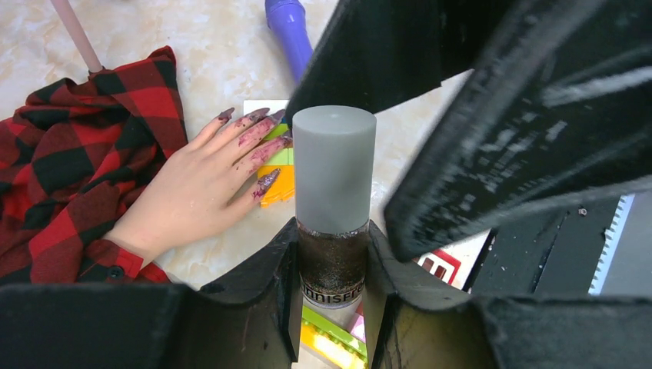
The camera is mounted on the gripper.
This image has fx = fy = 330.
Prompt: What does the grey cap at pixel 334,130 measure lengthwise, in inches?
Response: 1.4 in.

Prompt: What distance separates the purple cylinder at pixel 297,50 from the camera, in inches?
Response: 15.3 in.

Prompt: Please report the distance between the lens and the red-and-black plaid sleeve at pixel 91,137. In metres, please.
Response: 0.309 m.

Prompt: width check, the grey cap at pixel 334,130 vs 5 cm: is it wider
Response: No.

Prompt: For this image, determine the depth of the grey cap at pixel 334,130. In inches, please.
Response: 3.2 in.

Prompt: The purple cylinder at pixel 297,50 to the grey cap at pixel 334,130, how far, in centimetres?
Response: 34.0 cm.

